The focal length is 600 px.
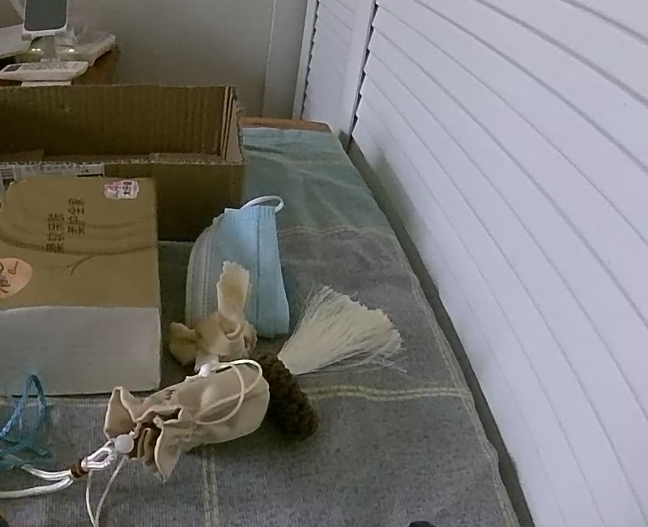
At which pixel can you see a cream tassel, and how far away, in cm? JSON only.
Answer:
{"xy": [343, 331], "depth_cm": 34.1}

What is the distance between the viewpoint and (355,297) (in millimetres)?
382

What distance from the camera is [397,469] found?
0.285 meters

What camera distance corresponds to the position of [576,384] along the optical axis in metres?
0.269

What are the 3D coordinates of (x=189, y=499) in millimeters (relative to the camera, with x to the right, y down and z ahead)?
(-58, 105, 250)

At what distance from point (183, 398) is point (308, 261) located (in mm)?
176

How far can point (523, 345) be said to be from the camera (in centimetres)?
31.8

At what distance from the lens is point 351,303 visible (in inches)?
14.32

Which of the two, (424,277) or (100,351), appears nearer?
(100,351)

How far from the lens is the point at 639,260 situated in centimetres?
23.3

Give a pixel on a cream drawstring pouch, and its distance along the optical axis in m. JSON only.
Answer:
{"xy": [205, 408], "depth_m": 0.239}

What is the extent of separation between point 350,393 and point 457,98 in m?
0.220

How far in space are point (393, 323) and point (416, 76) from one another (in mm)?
227

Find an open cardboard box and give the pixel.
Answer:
(83,152)

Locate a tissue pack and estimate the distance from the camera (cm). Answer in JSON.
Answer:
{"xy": [75, 290], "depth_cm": 26.2}

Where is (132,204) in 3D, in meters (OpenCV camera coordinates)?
(-0.106, -0.035, 0.330)

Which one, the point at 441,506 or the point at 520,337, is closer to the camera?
the point at 441,506

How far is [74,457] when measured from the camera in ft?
0.831

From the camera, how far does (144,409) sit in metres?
0.226

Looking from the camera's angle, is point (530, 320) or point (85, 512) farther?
point (530, 320)

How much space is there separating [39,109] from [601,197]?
16.39 inches
